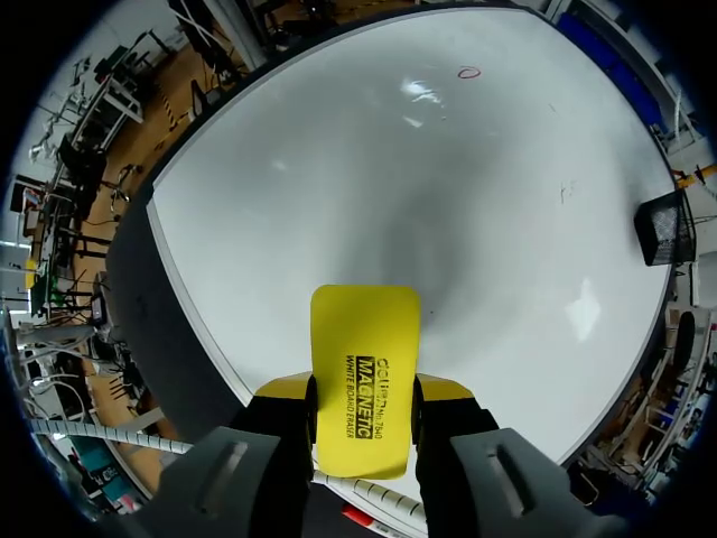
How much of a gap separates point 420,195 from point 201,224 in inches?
7.71

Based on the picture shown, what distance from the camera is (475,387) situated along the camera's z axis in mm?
154

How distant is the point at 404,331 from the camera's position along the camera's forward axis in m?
0.09

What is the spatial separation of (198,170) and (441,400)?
0.907ft

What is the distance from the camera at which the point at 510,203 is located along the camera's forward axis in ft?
0.52

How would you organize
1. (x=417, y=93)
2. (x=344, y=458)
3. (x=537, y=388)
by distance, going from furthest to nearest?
(x=417, y=93) → (x=537, y=388) → (x=344, y=458)

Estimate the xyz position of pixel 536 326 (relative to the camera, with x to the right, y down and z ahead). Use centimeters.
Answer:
(14.0, 4.3, 15.2)

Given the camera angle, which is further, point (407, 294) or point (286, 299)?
point (286, 299)

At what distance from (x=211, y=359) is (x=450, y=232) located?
0.23 m

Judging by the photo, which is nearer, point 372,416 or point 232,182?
point 372,416

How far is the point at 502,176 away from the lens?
160 mm

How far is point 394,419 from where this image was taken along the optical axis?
8.8 centimetres

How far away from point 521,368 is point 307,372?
0.547ft

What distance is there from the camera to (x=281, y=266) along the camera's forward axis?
17.1 centimetres

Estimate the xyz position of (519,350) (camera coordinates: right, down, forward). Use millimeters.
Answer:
(124, 61, 152)

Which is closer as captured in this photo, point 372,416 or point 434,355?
point 372,416

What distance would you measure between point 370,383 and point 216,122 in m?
0.29

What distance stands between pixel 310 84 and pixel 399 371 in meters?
0.26

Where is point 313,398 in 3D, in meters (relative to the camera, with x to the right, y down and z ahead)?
(-0.021, 0.051, 0.086)

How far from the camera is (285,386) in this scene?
0.271ft

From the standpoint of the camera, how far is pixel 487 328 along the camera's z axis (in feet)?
0.51

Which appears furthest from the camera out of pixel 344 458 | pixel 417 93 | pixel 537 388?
pixel 417 93

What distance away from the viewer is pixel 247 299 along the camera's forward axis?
6.77 inches
